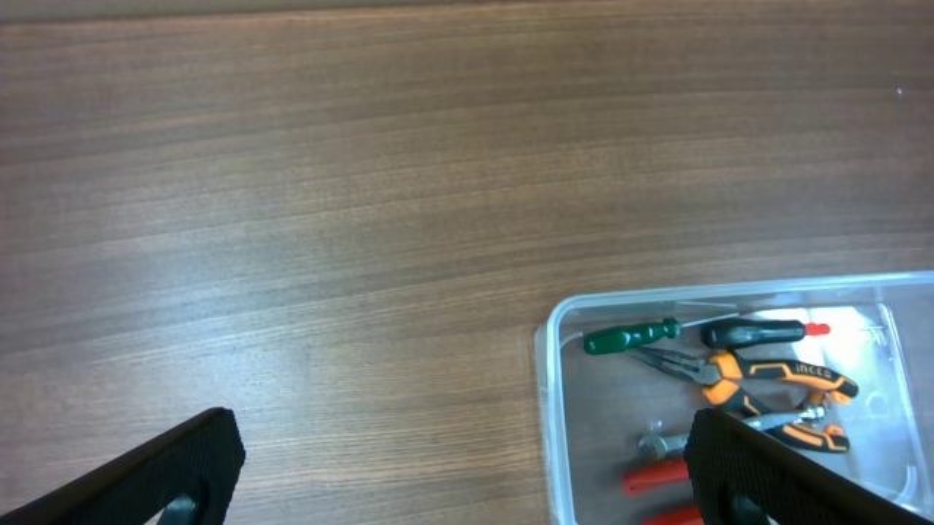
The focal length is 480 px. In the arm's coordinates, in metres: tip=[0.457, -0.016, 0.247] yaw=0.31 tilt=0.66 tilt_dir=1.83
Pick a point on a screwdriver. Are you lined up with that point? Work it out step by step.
Screwdriver: pixel (731, 334)
Where the gripper would land if lowered straight down: (451, 382)
Offset right in the image ≈ 0.203 m
Offset up in the image ≈ 0.037 m
Image right, in the arm's axes = (cos(yaw), sin(yaw)) = (cos(0.31), sin(0.31)) = (0.952, 0.305)
Image up, in the arm's axes = (-sin(yaw), cos(yaw)) = (-0.305, 0.952)
Move = offset right × image right + offset up × image up = 0.203 × (0.952, 0.305) + 0.037 × (-0.305, 0.952) = (0.182, 0.097) m
Goal = tip + move = (0.457, -0.016) + (0.182, 0.097) = (0.639, 0.081) m
Length of the move = √(0.182² + 0.097²) = 0.206 m
Lined up (within 0.02 m)? 0.206 ≥ 0.02, so no
